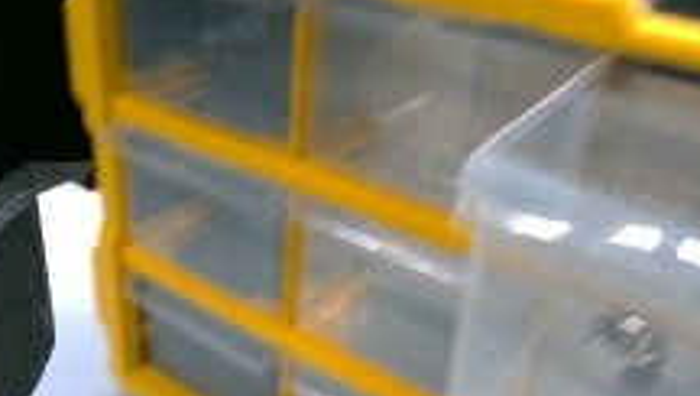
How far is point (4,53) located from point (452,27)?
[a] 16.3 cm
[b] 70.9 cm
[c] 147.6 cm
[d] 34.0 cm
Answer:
c
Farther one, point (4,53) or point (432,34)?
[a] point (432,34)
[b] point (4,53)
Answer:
b
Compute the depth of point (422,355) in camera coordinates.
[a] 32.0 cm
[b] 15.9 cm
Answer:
a
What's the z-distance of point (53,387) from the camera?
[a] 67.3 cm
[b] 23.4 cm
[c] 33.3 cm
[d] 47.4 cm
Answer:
d
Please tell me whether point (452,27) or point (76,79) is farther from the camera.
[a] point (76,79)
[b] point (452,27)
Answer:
a
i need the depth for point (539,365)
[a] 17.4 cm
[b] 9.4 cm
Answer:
a
